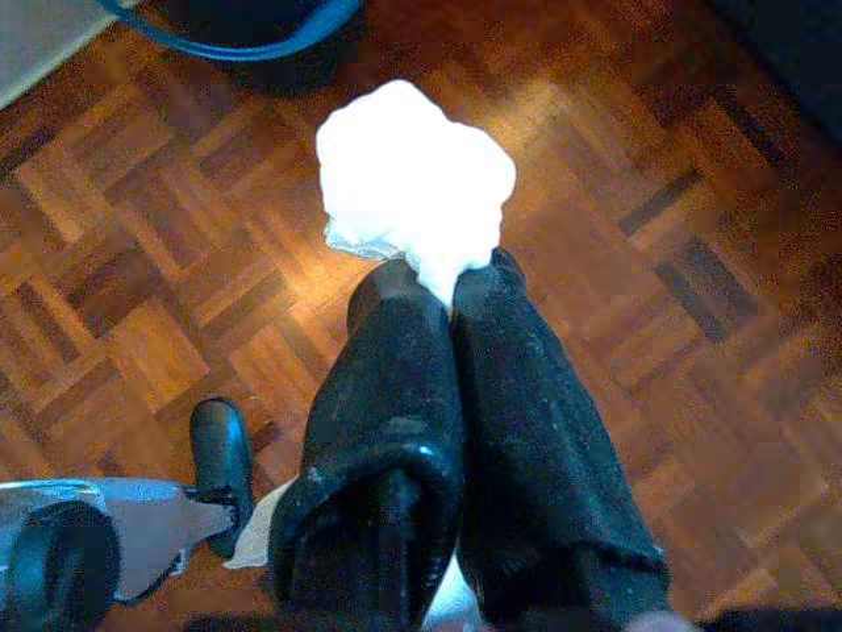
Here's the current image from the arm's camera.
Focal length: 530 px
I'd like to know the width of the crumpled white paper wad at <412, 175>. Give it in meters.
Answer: about 0.037 meters
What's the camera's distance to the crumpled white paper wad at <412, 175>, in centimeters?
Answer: about 8.3 centimeters
